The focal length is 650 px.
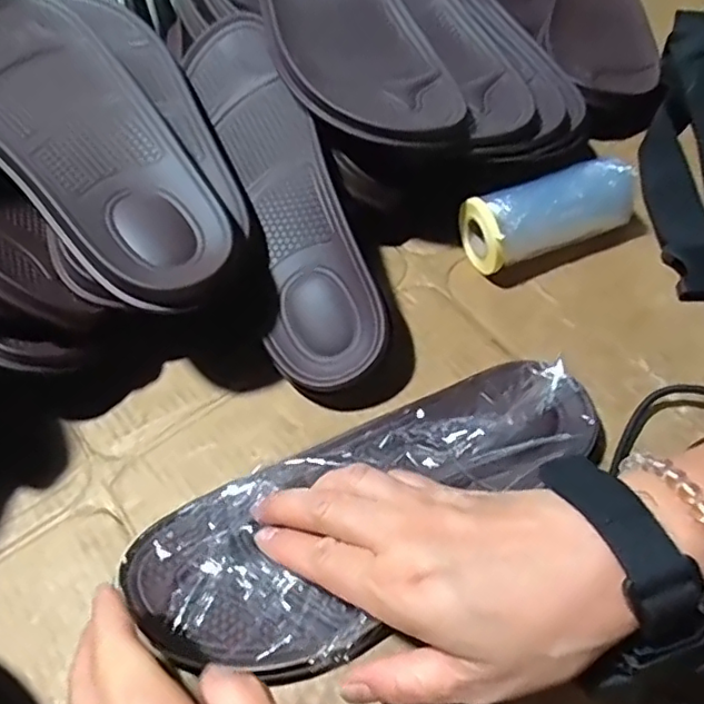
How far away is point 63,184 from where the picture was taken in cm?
33.9

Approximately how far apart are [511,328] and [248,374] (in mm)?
166

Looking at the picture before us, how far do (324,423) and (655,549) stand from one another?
0.645 feet

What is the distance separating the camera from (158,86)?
16.06 inches

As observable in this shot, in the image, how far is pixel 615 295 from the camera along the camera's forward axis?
0.42 metres

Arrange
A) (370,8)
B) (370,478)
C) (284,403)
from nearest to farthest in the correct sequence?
(370,478) < (284,403) < (370,8)

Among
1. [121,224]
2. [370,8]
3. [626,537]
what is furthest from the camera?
[370,8]

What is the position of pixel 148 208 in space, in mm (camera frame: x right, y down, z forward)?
(-108, -76, 348)

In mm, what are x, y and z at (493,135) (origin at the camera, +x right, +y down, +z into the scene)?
(85, -131, 390)

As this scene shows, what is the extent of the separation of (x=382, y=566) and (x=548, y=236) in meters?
0.25

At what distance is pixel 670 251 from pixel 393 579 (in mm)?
306

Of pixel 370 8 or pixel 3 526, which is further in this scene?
pixel 370 8

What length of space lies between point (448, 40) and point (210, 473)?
1.030 feet

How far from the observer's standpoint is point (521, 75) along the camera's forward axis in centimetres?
41.9

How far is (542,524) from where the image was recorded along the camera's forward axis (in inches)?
9.81

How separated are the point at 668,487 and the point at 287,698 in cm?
19.5

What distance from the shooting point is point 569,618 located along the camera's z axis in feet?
0.75

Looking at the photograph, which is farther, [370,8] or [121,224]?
[370,8]

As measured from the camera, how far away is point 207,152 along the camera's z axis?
1.300 ft

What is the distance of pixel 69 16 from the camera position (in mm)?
420

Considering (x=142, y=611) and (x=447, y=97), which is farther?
(x=447, y=97)

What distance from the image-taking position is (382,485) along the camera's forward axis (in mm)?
283

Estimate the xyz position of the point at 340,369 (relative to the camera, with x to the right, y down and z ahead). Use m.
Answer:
(-0.006, 0.010, 0.366)
